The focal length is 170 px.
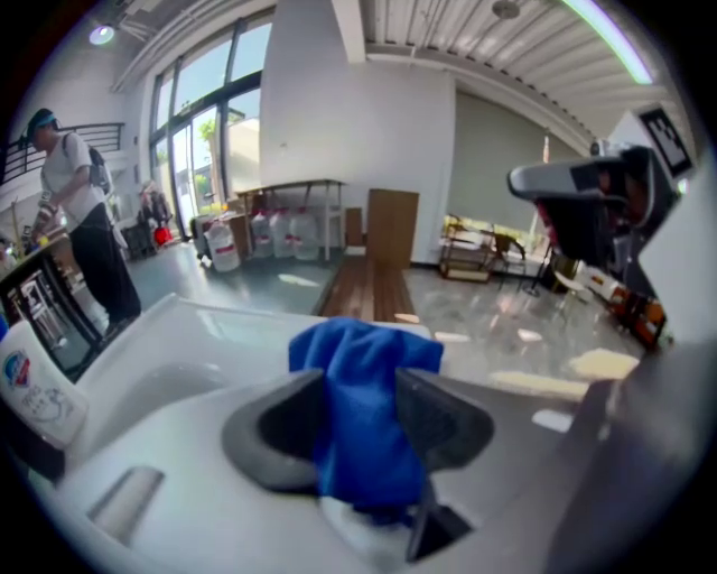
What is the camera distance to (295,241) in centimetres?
160.1

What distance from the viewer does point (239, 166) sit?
6.363 feet

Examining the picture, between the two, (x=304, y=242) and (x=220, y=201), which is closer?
(x=304, y=242)

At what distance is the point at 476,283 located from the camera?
2000mm

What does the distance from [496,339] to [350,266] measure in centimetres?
154.5

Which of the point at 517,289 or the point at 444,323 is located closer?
the point at 444,323

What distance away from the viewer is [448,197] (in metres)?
1.92

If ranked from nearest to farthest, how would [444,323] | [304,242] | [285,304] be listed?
[285,304], [444,323], [304,242]

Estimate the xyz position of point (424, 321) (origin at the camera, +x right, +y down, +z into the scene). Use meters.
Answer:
(0.529, 0.274, 1.339)

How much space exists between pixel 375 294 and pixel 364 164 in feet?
4.94

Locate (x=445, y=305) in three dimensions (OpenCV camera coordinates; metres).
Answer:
(0.832, 0.169, 1.548)

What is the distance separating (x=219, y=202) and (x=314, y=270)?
96.52 inches

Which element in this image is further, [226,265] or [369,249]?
[369,249]

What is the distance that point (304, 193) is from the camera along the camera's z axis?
73.31 inches

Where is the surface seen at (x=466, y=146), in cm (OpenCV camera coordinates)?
(135.2, -181.1, 155.5)

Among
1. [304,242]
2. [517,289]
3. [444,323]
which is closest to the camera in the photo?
[444,323]

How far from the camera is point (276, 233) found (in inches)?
63.11

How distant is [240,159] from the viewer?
1889 millimetres

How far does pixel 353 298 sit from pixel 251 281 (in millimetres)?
856

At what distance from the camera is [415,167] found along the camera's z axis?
65.67 inches

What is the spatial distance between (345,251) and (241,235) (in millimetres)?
1220

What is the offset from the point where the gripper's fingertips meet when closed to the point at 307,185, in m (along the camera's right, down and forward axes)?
(-0.534, -1.080, 1.383)

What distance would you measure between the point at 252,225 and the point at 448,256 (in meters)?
2.31

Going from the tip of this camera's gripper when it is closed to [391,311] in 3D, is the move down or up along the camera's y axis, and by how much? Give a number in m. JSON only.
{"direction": "down", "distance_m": 0.125}

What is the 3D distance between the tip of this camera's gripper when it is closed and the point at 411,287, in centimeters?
181.3

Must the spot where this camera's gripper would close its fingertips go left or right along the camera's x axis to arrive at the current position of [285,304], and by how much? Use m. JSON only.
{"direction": "left", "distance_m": 0.479}

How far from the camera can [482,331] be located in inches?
48.55
